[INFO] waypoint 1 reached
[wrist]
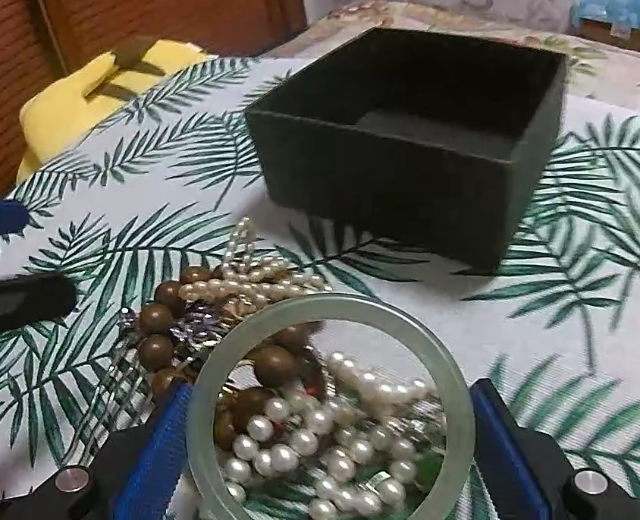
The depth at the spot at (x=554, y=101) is 20 cm.
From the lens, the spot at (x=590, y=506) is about 6 cm away.
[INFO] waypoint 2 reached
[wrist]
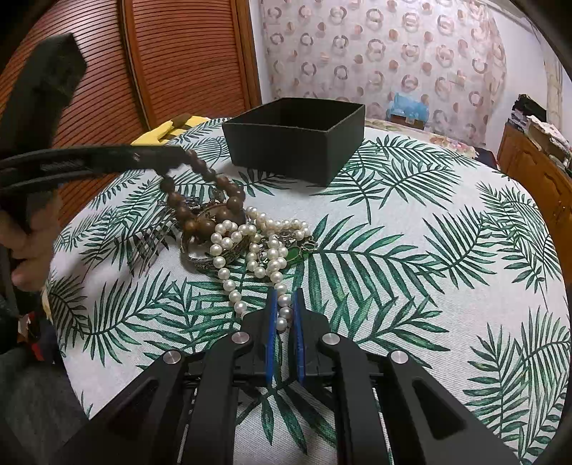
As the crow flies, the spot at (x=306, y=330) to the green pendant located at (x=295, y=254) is 7 cm.
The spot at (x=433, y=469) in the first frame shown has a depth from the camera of 13 cm.
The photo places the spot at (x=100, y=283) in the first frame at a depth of 23 cm.
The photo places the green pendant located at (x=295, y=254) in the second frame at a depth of 15 cm.
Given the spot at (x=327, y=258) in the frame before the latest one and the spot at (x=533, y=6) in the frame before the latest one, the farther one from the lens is the spot at (x=533, y=6) in the frame before the latest one.
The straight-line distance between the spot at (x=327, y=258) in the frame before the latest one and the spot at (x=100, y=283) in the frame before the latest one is 12 cm.
